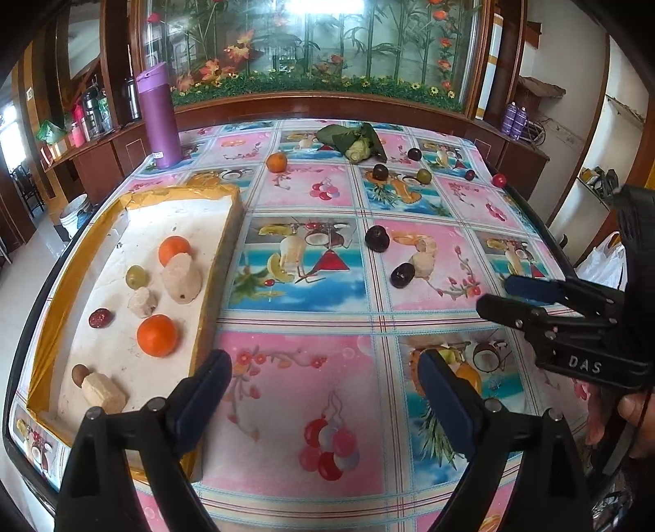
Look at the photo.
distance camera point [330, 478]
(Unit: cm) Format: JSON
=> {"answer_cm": 12.6}
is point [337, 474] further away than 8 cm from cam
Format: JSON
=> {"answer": true}
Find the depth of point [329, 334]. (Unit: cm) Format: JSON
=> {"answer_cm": 19.5}
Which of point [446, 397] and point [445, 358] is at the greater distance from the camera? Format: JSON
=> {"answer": "point [445, 358]"}
